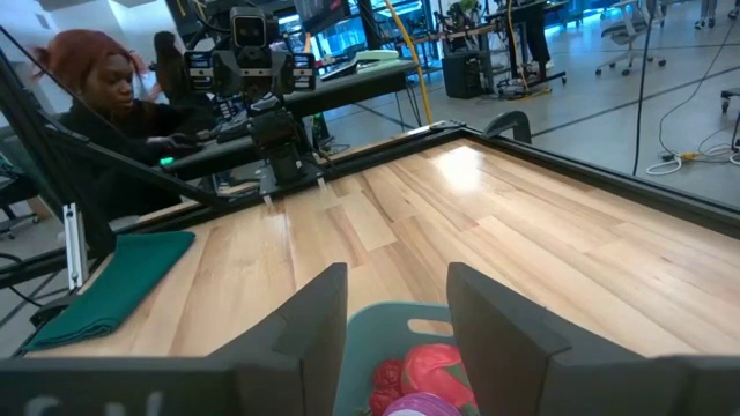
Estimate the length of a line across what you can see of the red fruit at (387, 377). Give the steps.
Actual size ≈ 2.1 cm
Edge pixels: (386, 388), (389, 359)
Apparent size = √((389 − 386)² + (388 − 359)²) = 29 px
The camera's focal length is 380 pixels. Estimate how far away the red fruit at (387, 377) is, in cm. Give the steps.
Distance = focal length × actual size ÷ apparent size = 380 × 2.1 ÷ 29 = 27.5 cm
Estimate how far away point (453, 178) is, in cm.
59.5
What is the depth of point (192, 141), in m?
1.075
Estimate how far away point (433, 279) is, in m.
0.379
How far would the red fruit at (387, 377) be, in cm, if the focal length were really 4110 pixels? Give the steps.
Distance = focal length × actual size ÷ apparent size = 4110 × 2.1 ÷ 29 = 297.6 cm
